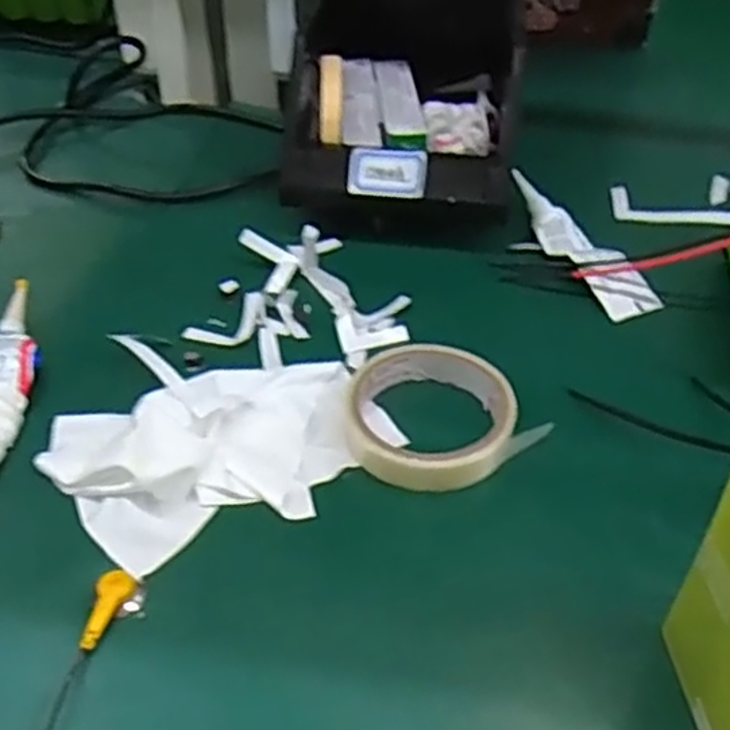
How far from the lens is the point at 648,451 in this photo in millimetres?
467

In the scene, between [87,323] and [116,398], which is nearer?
[116,398]

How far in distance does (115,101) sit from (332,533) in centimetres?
47.7

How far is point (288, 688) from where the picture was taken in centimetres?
40.1

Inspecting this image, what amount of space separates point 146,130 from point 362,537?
43.6cm

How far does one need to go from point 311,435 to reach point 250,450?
34mm

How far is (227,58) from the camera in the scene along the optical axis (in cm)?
72.7

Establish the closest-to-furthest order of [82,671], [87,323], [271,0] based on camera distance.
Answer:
[82,671] → [87,323] → [271,0]

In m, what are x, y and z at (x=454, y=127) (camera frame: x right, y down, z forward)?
(0.066, -0.175, 0.666)

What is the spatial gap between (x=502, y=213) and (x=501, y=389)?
0.152 m

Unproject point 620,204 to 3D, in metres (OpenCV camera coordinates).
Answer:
(0.185, -0.116, 0.653)

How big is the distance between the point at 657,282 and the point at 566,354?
0.316 ft

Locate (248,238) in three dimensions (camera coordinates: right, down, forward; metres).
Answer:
(-0.076, -0.083, 0.585)

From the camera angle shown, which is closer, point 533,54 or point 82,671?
point 82,671

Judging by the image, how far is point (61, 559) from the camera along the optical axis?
43.0cm

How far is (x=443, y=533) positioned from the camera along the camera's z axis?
0.457m

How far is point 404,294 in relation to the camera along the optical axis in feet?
1.853

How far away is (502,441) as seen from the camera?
1.540 ft

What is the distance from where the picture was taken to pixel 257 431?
1.586 feet

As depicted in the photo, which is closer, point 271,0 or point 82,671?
point 82,671

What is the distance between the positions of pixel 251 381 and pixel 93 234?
0.207 meters

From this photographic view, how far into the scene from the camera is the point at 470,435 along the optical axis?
1.606 feet

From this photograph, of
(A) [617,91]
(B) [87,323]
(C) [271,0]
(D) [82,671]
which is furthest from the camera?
(A) [617,91]
